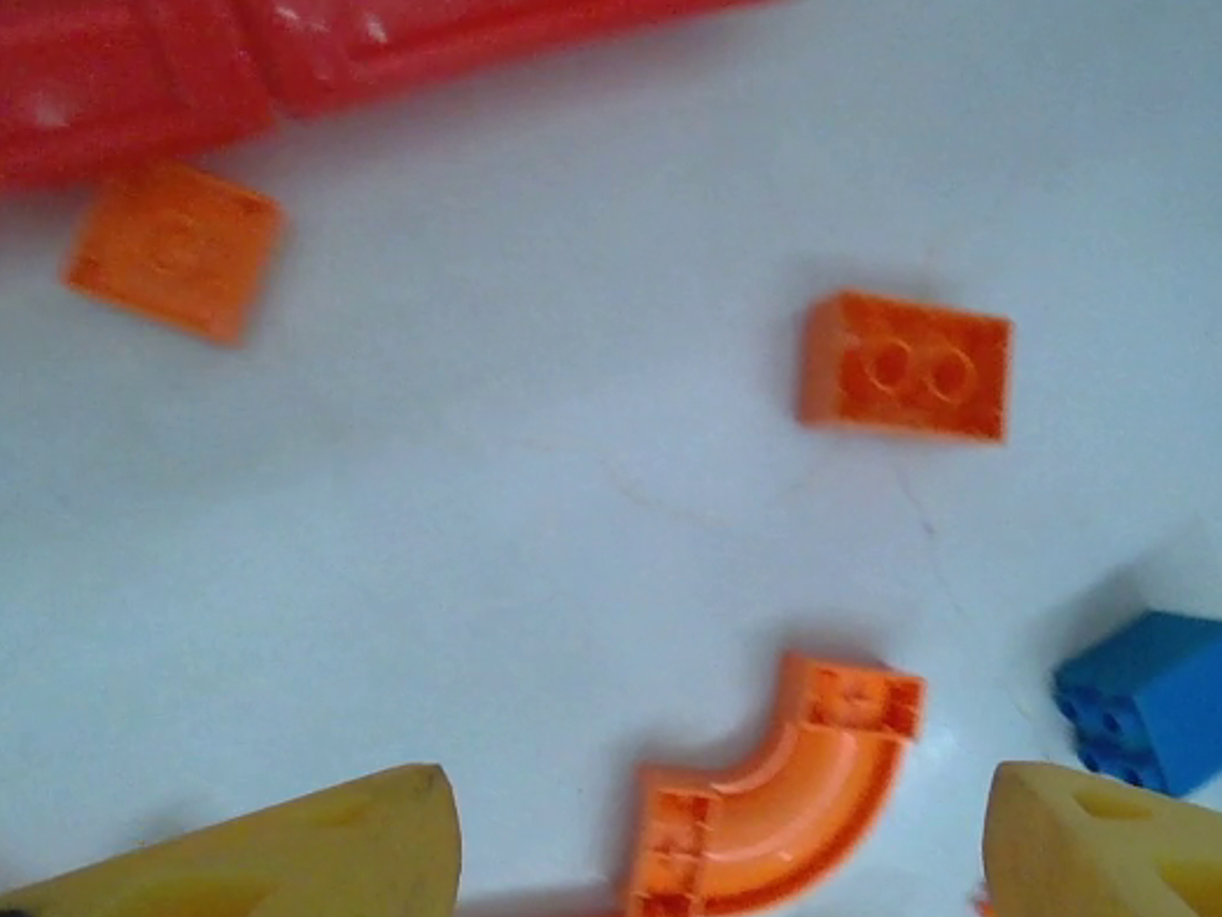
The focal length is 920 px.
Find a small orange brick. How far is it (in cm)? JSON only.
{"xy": [178, 239], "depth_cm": 18.7}
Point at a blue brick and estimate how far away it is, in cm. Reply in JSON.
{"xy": [1167, 703], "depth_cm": 22.8}
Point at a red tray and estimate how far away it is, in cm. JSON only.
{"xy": [101, 40], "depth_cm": 15.6}
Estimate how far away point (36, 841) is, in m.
0.184
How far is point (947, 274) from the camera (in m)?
0.250
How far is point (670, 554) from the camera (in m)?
0.224
